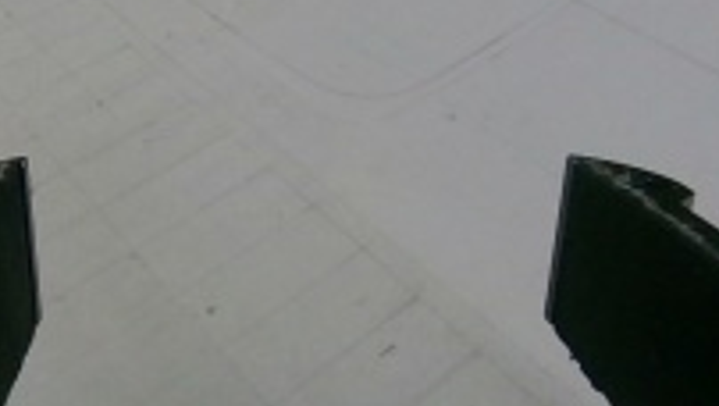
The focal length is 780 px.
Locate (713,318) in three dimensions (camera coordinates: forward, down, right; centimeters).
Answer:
(8.2, 1.1, 3.3)

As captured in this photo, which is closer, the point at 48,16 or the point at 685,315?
the point at 685,315

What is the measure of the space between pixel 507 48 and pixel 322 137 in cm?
7.4

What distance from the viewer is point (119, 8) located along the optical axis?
276 millimetres

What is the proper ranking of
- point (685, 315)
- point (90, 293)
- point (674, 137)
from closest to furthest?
point (685, 315) < point (90, 293) < point (674, 137)

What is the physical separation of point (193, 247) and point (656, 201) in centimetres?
13.8

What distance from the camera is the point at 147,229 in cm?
20.9

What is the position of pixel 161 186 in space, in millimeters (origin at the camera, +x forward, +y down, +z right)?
(220, -5, -58)

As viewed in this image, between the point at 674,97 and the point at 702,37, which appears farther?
the point at 702,37

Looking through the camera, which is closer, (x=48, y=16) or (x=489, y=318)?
(x=489, y=318)

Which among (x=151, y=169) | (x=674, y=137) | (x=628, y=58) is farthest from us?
(x=628, y=58)

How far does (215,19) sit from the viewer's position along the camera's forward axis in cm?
27.4

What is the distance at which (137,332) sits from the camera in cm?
18.8

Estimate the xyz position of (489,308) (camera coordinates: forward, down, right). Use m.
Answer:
(0.200, 0.026, 0.030)

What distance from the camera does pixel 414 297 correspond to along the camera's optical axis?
0.201 metres

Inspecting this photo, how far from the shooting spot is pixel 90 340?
18.5cm

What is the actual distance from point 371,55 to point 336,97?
0.079 feet

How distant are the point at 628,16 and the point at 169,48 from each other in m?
0.157

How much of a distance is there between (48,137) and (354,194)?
0.097 m

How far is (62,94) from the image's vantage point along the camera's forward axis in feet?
0.799

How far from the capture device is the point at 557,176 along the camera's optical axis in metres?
0.231

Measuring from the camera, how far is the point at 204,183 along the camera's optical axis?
0.726 ft

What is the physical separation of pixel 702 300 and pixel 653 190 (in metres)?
0.017
